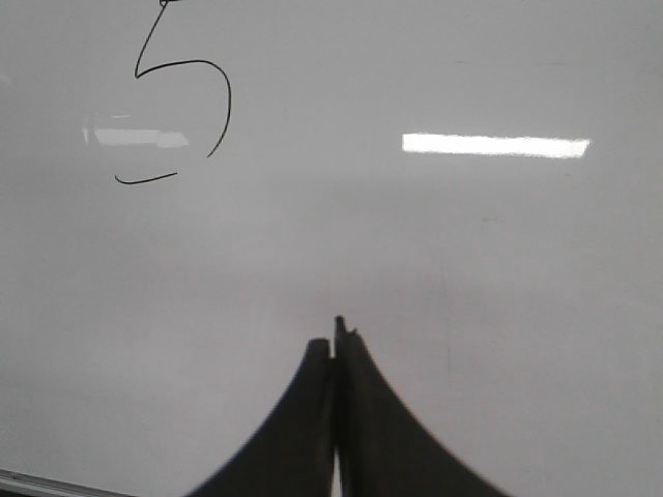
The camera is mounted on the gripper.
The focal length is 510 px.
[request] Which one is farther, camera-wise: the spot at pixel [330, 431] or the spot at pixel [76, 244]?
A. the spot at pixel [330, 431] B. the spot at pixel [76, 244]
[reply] B. the spot at pixel [76, 244]
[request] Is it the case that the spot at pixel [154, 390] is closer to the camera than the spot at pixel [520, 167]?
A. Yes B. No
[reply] B. No
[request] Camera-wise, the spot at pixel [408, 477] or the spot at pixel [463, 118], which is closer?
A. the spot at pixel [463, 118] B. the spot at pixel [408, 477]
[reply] B. the spot at pixel [408, 477]
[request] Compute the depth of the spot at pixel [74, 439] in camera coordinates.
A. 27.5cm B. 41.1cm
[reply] B. 41.1cm
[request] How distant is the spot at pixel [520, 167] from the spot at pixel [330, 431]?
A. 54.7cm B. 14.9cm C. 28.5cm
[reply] C. 28.5cm
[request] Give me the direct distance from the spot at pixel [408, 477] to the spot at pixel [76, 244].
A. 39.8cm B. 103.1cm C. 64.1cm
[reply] A. 39.8cm
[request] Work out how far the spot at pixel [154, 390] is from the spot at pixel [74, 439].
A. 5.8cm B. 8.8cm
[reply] B. 8.8cm
